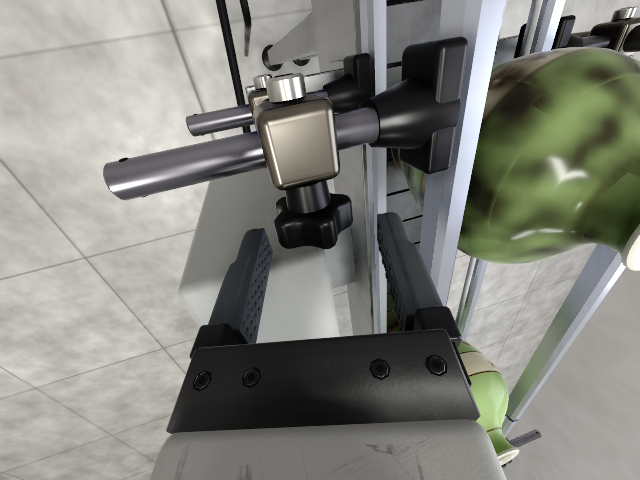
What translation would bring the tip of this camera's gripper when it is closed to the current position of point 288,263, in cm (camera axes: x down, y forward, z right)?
(1.7, 2.2, -2.0)

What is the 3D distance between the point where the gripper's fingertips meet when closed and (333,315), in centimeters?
8.2

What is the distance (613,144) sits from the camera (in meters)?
0.109

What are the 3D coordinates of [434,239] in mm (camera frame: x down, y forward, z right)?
(0, 130, 58)

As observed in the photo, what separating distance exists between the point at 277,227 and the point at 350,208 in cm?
3.0

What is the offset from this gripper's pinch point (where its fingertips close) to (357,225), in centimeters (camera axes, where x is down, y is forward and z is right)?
(-1.5, 19.1, 4.6)

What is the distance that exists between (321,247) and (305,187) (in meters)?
0.023

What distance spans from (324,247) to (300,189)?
2.3 cm

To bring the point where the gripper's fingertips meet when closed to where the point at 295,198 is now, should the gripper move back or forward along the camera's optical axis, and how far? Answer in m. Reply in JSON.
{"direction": "back", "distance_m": 0.036}

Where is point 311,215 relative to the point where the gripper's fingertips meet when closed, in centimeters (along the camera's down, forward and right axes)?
(-0.6, -3.6, -0.4)

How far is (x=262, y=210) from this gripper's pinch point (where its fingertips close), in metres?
0.095

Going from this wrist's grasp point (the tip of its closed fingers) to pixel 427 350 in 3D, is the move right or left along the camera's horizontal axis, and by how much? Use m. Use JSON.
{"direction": "right", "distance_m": 0.025}

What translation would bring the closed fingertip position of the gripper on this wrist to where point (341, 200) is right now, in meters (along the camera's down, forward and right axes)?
(-0.012, -0.029, 0.008)

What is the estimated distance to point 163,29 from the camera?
2.301ft

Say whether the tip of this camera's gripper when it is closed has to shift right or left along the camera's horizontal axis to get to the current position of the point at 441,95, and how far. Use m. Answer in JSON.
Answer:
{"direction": "right", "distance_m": 0.040}

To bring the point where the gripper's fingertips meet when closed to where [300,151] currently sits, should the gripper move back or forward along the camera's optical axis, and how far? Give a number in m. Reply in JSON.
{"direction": "back", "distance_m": 0.049}

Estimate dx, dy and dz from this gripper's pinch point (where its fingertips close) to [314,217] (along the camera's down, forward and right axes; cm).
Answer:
(-0.5, -3.7, -0.3)

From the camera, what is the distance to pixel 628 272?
1.874 m

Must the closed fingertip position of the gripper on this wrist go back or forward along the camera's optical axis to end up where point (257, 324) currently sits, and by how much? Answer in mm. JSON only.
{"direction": "back", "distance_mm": 27}

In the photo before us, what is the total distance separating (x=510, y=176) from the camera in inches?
4.76
